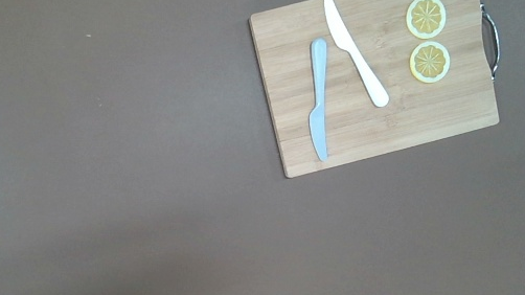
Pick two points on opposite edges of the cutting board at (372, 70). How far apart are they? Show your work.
True span ~ 32.9 cm
Edge pixels: (267, 96), (482, 43)
Span in pixels = sqrt((482 - 267)**2 + (96 - 43)**2) = 221 px
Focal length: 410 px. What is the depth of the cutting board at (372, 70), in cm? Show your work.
Depth = focal length * true span / span in pixels = 410 * 32.9 / 221 = 61.0 cm
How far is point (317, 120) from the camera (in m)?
0.592
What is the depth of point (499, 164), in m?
0.622
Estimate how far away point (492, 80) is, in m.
0.598
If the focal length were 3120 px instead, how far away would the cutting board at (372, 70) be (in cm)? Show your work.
Depth = focal length * true span / span in pixels = 3120 * 32.9 / 221 = 464.5 cm
